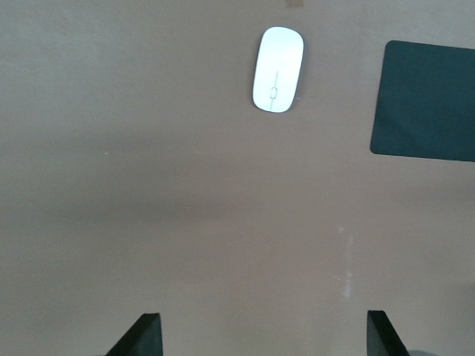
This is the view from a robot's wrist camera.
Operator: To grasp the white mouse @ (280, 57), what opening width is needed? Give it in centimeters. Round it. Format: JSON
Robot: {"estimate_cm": 6}
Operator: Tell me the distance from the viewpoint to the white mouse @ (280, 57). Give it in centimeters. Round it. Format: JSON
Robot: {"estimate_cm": 48}
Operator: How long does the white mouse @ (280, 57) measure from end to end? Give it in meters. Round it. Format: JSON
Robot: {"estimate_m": 0.11}
